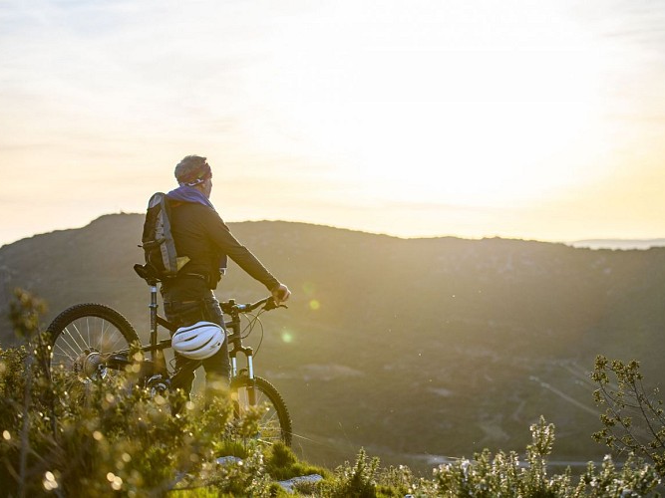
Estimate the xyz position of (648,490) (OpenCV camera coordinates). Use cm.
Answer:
(188, 144, 372)

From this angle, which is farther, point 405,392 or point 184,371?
point 405,392

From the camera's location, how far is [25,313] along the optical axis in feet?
11.6

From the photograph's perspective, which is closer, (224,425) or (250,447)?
(224,425)

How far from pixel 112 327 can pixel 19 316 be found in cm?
326

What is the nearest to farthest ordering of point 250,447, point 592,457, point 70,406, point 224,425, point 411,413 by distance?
1. point 224,425
2. point 70,406
3. point 250,447
4. point 592,457
5. point 411,413

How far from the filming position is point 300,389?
70203 mm

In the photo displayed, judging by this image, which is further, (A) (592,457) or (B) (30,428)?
(A) (592,457)

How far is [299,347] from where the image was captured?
7958cm

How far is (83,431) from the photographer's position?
4.00m

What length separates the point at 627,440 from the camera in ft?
30.3

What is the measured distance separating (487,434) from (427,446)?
25.2 ft

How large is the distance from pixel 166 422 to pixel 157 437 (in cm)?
16

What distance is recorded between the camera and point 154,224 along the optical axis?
629 centimetres

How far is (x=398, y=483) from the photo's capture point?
289 inches

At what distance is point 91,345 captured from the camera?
6457mm

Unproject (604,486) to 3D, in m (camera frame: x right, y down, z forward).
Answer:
(1.75, 1.53, 4.03)

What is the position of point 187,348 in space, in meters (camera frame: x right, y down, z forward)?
(-1.38, 0.95, 5.98)

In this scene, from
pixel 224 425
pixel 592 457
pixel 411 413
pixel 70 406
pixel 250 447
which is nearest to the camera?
pixel 224 425

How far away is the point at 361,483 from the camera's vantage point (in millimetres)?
6202

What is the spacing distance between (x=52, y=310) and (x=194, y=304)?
238 feet

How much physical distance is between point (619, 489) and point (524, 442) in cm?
6640

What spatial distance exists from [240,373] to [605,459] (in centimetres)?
450
